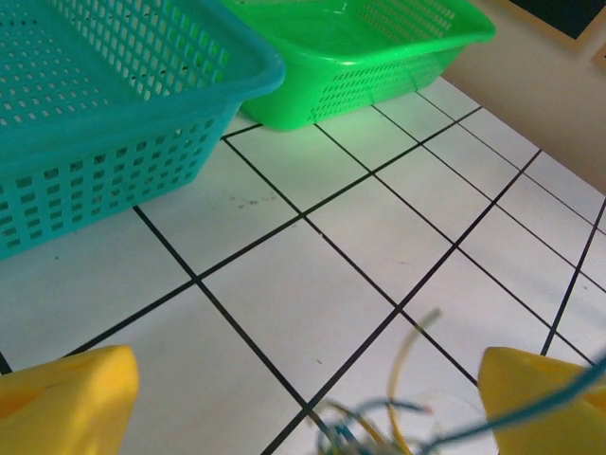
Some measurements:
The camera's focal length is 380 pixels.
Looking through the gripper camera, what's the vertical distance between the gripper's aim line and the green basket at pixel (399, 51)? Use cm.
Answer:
6.7 centimetres up
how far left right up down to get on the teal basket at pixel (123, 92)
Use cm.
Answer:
14.7 centimetres left, 3.8 centimetres up
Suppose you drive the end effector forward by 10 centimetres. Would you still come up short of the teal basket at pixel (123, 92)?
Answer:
Yes
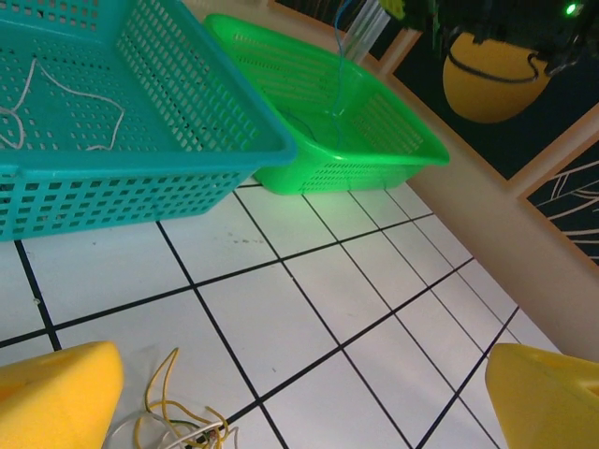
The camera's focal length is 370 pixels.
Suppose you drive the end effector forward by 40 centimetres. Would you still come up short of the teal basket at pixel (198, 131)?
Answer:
No
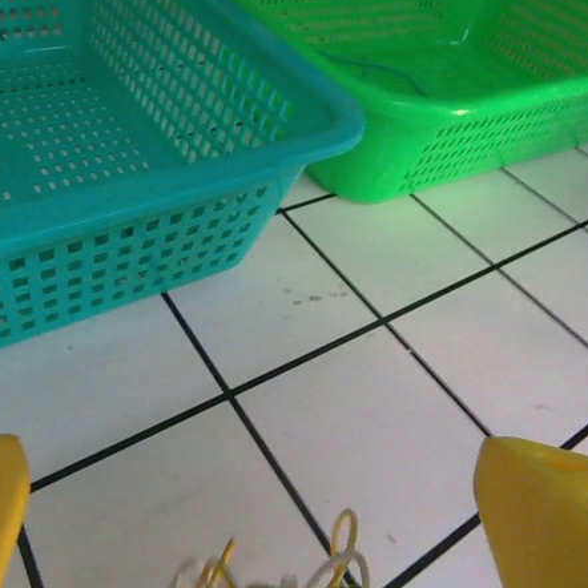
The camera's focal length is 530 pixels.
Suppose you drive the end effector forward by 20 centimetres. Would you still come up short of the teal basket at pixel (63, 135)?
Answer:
Yes
